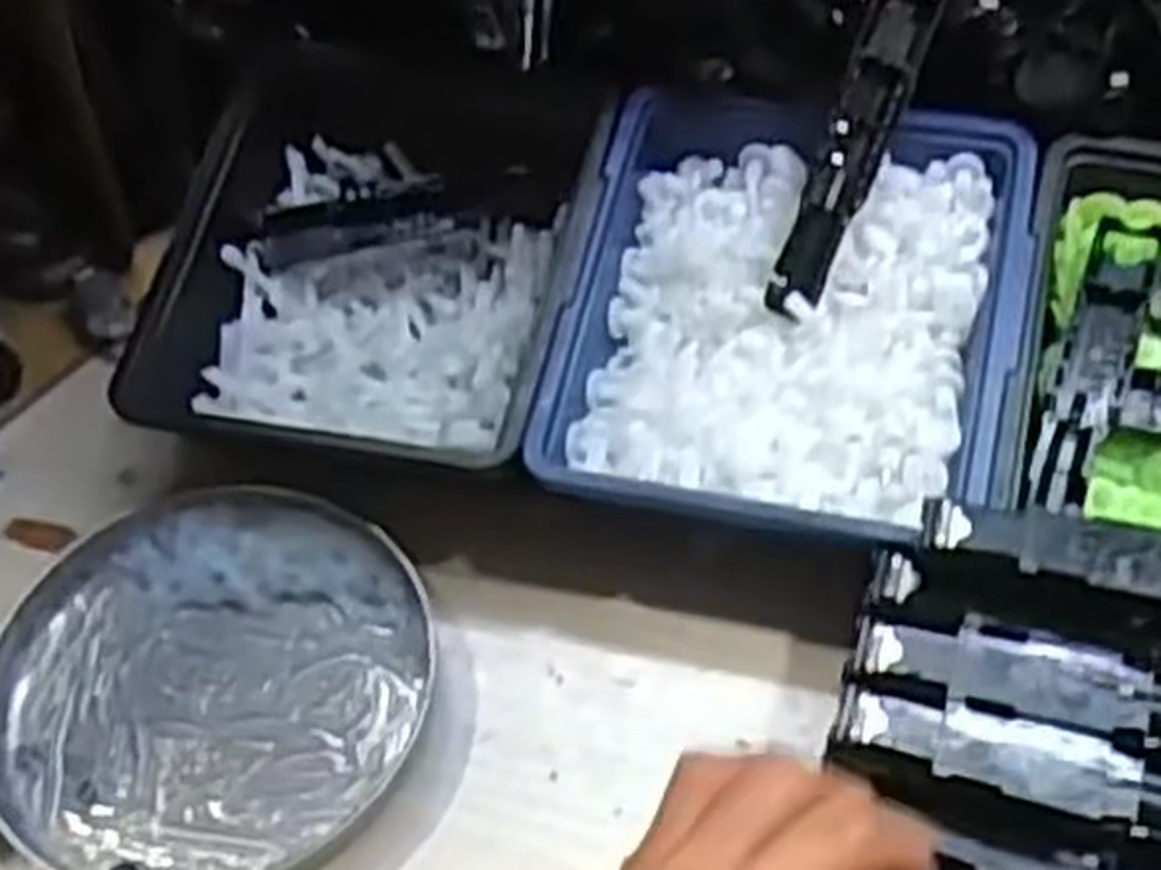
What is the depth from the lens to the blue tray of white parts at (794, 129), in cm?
47.7
